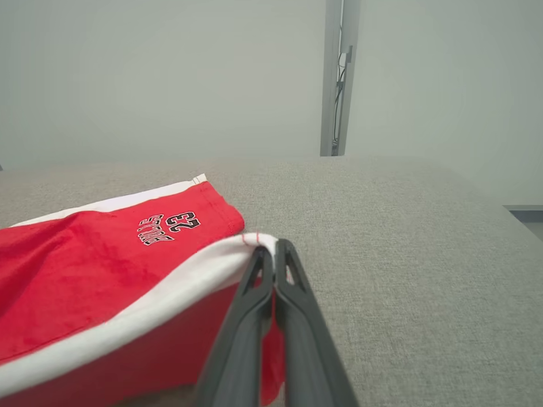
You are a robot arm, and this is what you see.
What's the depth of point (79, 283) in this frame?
Roughly 9.3 inches from the viewpoint.

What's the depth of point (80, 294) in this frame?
Roughly 8.9 inches from the viewpoint.

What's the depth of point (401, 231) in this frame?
Roughly 11.5 inches from the viewpoint.

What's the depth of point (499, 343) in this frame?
Roughly 7.4 inches from the viewpoint.

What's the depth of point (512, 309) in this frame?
Roughly 8.3 inches from the viewpoint.

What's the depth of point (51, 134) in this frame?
Roughly 30.6 inches from the viewpoint.

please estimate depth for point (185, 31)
Around 25.4 inches.

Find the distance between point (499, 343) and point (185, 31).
About 29.4 inches.

